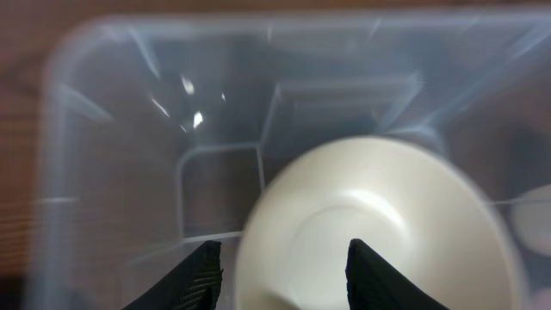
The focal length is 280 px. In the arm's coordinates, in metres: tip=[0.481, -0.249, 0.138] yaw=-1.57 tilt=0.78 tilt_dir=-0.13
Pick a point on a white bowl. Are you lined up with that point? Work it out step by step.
White bowl: pixel (368, 189)
Spot straight below the gripper: (259, 251)
Offset right in the image ≈ 0.080 m
Offset up in the image ≈ 0.044 m
Image right, in the arm's axes = (cos(yaw), sin(yaw)) = (cos(-1.57), sin(-1.57)) = (0.001, -1.000)
Image up, in the arm's axes = (-sin(yaw), cos(yaw)) = (1.000, 0.001)
Move = offset right · image right + offset up · image up = 0.080 · (0.001, -1.000) + 0.044 · (1.000, 0.001) = (0.044, -0.080) m
New position = tip + move = (0.481, -0.249) + (0.044, -0.080) = (0.525, -0.329) m
Distance to move = √(0.044² + (-0.080)²) = 0.091 m
Lined up (within 0.02 m)? 0.091 ≥ 0.02, so no
